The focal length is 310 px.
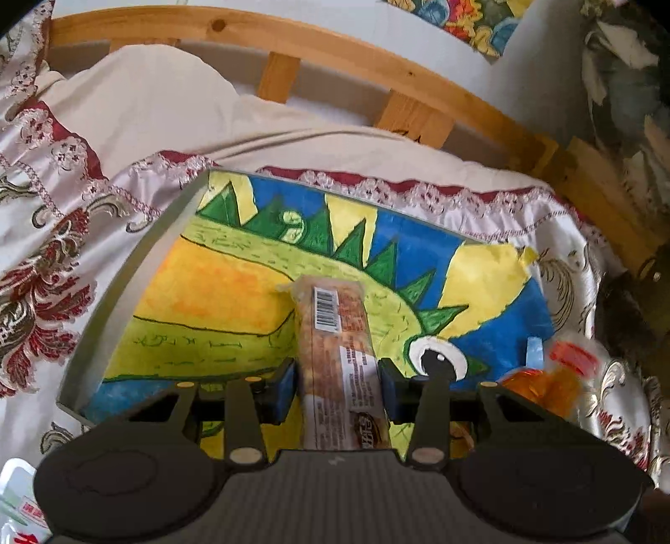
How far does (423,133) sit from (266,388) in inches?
18.65

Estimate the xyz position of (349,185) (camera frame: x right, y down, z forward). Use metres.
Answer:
(0.013, -0.118, 0.332)

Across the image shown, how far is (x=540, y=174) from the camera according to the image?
475 mm

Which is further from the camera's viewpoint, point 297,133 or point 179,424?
point 297,133

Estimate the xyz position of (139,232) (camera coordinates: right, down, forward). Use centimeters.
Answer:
(-17.2, -5.1, 22.6)

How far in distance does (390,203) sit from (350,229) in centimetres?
7.5

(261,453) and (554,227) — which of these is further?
(554,227)

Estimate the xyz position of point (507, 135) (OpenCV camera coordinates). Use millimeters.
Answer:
(301, -277, 441)

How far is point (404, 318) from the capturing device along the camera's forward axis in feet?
0.832

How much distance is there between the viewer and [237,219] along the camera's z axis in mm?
271

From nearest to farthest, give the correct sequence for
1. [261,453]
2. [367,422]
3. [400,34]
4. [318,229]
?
[261,453], [367,422], [318,229], [400,34]

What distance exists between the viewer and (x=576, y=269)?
10.96 inches

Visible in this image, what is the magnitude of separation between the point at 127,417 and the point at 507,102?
66.7 cm

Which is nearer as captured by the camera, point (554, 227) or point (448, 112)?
point (554, 227)

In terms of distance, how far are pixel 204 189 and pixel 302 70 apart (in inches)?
9.85

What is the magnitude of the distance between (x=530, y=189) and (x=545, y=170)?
164 millimetres

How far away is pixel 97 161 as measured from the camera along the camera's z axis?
0.777 feet

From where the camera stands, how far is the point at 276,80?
1.181 feet

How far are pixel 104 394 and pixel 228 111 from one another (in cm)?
32.7

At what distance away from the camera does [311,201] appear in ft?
0.950

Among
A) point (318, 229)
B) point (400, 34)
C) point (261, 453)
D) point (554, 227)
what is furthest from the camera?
point (400, 34)

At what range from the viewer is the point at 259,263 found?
249 millimetres

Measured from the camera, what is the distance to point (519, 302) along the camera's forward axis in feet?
0.936
